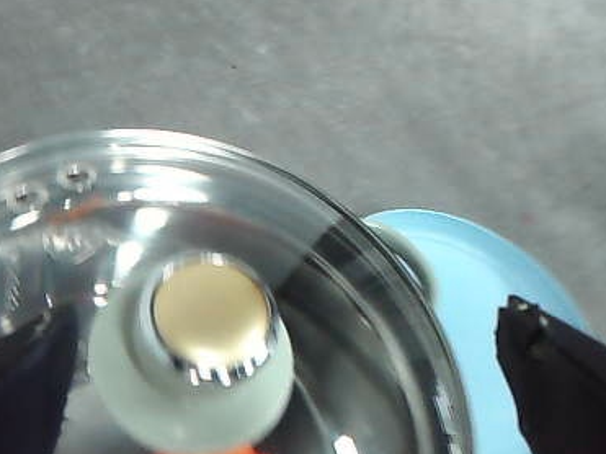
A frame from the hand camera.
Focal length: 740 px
Of the two, the spot at pixel (x=500, y=22) and the knob at pixel (x=200, y=343), the farther is the spot at pixel (x=500, y=22).
Measured from the camera, the closer of the spot at pixel (x=502, y=18) and the spot at pixel (x=472, y=108) is the spot at pixel (x=472, y=108).
The distance from the camera to the spot at pixel (x=345, y=250) is 35.7 cm.
From the look of it, the spot at pixel (x=102, y=77) is 57.2 cm from the camera.
